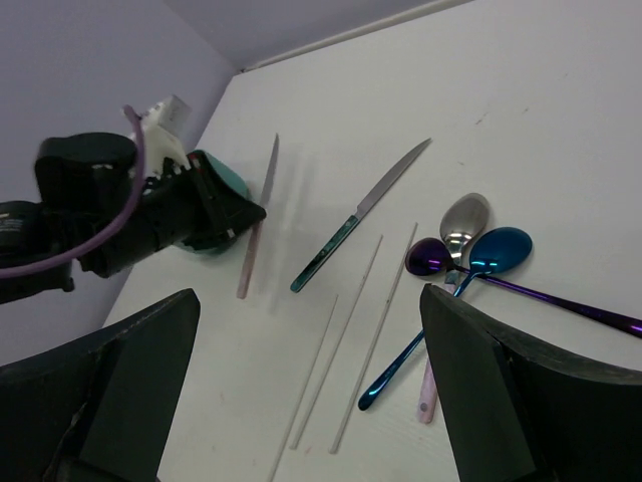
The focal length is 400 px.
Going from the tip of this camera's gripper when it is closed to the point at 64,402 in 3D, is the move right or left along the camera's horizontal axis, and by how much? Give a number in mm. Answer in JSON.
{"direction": "left", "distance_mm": 42}

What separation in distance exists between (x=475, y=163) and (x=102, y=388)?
0.376 metres

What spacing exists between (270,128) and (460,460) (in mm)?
647

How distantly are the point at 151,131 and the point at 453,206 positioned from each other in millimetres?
289

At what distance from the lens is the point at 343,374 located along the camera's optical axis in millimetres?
378

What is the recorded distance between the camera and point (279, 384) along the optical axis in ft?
1.386

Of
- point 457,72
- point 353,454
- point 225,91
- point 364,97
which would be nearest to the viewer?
point 353,454

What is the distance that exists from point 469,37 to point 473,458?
0.496 m

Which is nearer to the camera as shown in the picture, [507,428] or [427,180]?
[507,428]

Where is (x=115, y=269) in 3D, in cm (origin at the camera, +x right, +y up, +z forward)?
(-18.0, -2.2, 34.3)

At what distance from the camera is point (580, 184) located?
314 mm

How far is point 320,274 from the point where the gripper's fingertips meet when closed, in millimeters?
306

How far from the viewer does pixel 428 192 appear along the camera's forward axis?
1.337 ft

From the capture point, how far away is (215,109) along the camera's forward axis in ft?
2.936

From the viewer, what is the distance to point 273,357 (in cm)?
44.5

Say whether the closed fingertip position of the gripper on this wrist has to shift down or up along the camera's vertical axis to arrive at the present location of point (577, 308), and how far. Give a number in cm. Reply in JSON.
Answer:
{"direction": "down", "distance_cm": 2.6}

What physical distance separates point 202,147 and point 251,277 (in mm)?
430

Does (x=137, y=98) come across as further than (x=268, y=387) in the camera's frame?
Yes

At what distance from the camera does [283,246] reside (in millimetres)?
519

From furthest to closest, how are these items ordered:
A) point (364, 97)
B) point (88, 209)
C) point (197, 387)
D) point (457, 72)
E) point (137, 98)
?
1. point (137, 98)
2. point (364, 97)
3. point (197, 387)
4. point (457, 72)
5. point (88, 209)

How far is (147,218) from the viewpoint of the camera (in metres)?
0.354

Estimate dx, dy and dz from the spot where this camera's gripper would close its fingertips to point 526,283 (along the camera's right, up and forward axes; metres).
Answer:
(0.164, -0.012, 0.158)

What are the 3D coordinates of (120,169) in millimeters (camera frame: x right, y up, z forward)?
(-155, 57, 303)

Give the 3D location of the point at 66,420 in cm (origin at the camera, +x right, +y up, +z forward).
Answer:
(-4.8, -3.3, 7.3)

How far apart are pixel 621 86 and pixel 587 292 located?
0.183 metres

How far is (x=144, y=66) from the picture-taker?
2.565ft

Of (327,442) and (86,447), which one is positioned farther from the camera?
(327,442)
